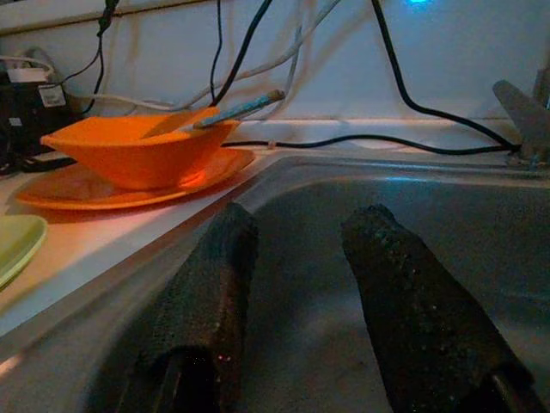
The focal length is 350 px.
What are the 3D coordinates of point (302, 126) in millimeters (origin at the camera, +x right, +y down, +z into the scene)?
(38, -105, 464)

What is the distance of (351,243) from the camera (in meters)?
0.10

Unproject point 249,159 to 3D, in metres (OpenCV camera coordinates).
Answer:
(-0.026, -0.047, 0.360)

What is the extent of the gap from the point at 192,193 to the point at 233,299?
24.6cm

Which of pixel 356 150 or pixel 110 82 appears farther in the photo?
pixel 110 82

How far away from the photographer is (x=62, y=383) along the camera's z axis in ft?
0.41

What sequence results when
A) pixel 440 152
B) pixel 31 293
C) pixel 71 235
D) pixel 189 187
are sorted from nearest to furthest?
pixel 31 293
pixel 71 235
pixel 189 187
pixel 440 152

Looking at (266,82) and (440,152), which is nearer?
(440,152)

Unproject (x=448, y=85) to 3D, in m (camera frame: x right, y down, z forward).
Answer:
(0.193, -0.131, 0.375)

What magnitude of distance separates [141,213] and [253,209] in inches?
3.78

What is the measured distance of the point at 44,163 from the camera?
18.20 inches

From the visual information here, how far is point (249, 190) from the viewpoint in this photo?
0.33 metres

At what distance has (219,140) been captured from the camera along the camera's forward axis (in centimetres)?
32.6

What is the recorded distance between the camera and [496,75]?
13.95 inches

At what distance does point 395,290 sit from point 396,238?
0.01 metres

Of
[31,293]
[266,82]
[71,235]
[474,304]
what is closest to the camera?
[474,304]

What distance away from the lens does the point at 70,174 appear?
38.8cm

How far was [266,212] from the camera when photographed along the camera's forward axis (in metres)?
0.31

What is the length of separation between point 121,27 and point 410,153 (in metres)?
0.47

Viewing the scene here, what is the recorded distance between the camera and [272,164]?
39.6 centimetres

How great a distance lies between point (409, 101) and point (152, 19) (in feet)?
1.27

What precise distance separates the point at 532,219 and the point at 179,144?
327mm

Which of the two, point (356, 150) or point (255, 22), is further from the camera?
point (356, 150)
